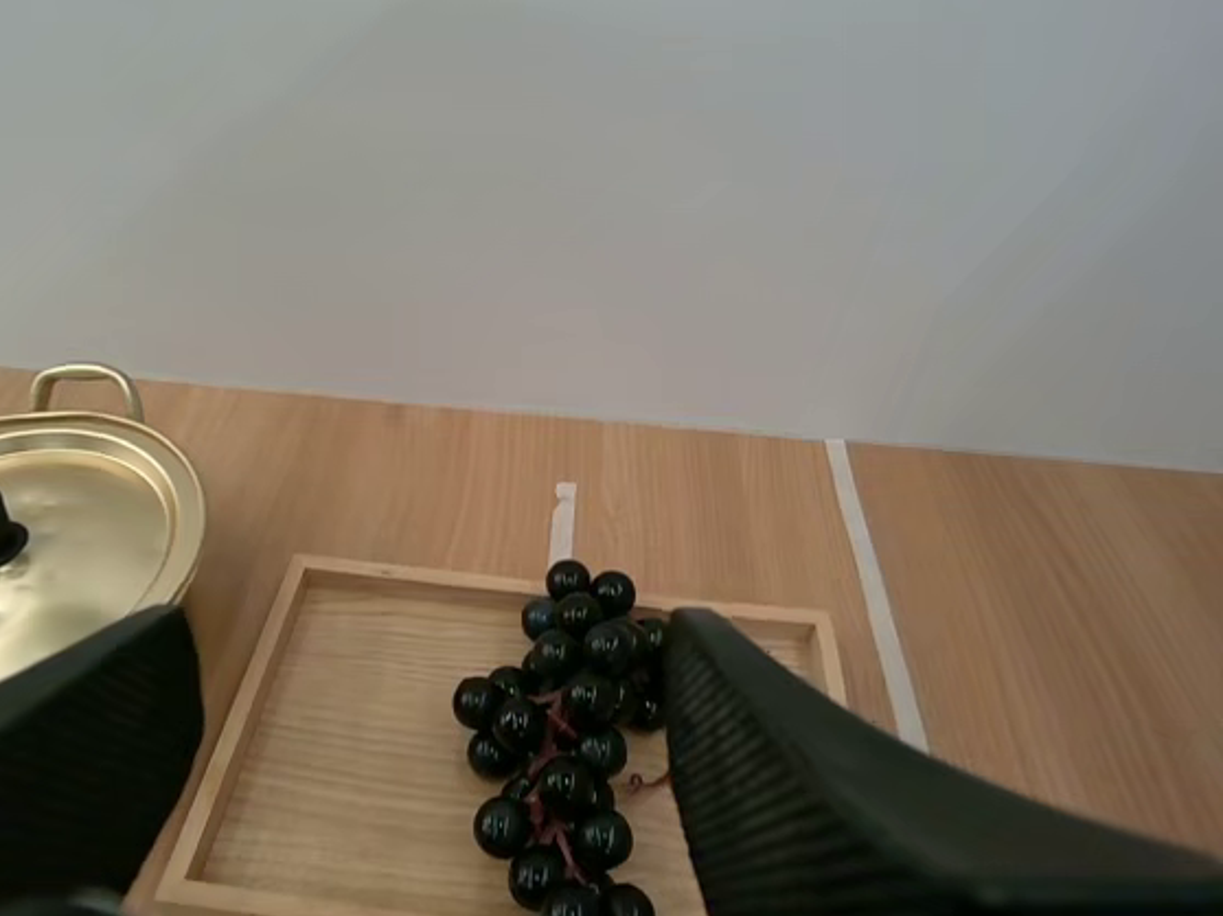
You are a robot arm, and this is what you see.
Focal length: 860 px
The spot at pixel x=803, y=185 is 16cm above the work surface.
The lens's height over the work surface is 35cm.
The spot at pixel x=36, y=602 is 7cm above the work surface.
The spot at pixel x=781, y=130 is 19cm above the work surface.
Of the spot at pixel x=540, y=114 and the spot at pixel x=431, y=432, the spot at pixel x=431, y=432 is lower.
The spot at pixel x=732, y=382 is 4cm above the work surface.
